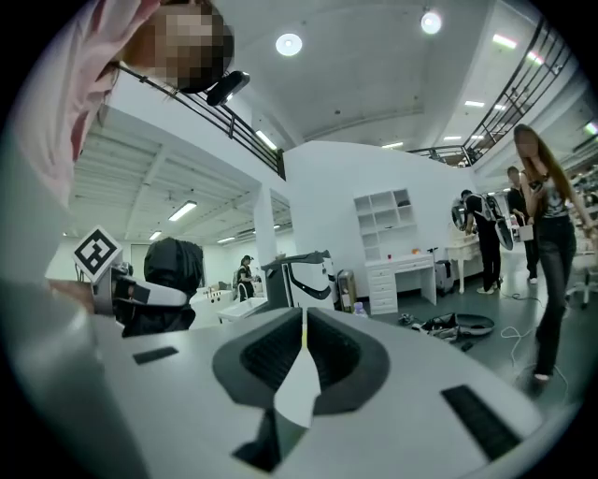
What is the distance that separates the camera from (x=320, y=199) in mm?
2773

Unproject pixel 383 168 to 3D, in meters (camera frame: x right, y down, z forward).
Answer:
(1.548, -1.323, 2.317)

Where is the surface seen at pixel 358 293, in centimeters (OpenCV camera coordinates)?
(100.9, 98.7, 235.1)

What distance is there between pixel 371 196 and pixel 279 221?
358.9 centimetres

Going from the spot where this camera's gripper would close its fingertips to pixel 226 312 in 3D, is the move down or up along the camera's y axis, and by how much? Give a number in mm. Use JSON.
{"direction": "down", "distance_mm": 861}

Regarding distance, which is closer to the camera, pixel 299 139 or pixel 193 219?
pixel 193 219

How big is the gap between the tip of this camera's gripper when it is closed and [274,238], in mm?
2192

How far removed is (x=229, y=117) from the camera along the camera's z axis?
187.5 cm

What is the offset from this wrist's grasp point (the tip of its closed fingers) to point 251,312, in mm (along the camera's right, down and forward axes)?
(-611, 862, 1459)

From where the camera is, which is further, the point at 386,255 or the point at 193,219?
the point at 193,219

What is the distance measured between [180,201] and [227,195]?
108.4cm

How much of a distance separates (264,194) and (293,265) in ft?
4.654

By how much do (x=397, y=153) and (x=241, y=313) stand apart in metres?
3.700

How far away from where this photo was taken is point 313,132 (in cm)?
513.7

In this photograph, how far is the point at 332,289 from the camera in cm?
201.6

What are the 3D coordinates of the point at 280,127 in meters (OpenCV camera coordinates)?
(-0.695, -3.601, 3.887)

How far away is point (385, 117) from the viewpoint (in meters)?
4.190

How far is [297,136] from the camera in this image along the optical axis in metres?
4.862

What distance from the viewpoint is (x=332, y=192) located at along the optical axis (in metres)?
2.691

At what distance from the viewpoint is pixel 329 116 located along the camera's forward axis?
433.9cm

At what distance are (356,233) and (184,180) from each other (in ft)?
10.454

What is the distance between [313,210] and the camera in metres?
2.826

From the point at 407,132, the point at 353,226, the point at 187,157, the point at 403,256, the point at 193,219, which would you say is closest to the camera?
the point at 187,157

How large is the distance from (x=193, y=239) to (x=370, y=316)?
6969mm

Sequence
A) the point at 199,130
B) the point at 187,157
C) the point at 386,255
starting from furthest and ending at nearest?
the point at 386,255, the point at 187,157, the point at 199,130

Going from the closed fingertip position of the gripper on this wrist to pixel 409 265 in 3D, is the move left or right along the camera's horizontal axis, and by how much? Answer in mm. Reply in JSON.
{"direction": "right", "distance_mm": 1468}

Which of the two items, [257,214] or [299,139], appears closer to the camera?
[257,214]
